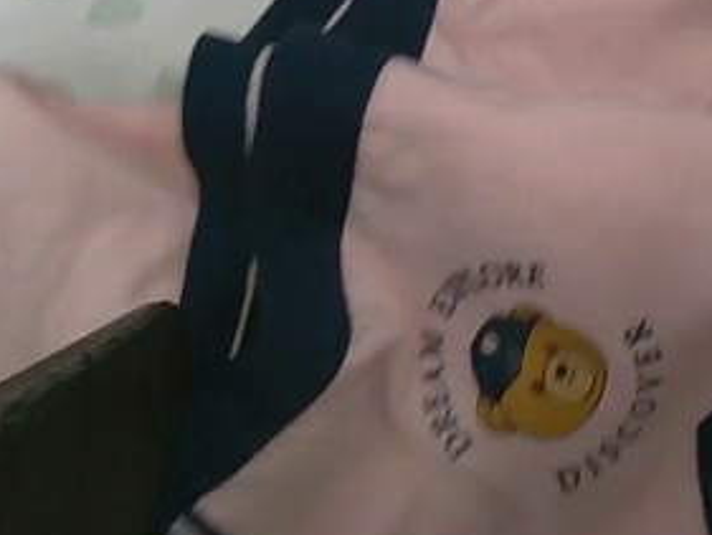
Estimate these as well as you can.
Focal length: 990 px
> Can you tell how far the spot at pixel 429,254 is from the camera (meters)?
0.149m
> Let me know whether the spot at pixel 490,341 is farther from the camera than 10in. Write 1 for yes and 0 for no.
0
